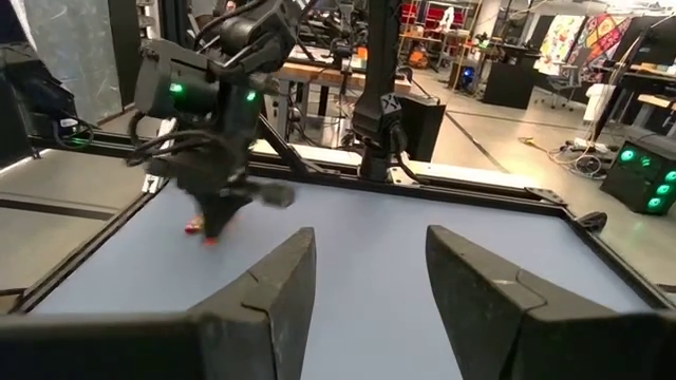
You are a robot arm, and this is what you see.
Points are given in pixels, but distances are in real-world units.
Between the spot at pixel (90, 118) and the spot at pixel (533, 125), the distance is 517.4 centimetres.
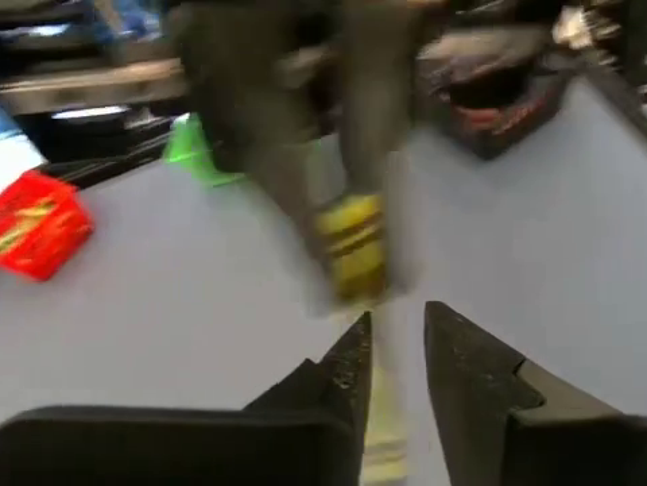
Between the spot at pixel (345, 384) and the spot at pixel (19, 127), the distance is 13.2 centimetres.
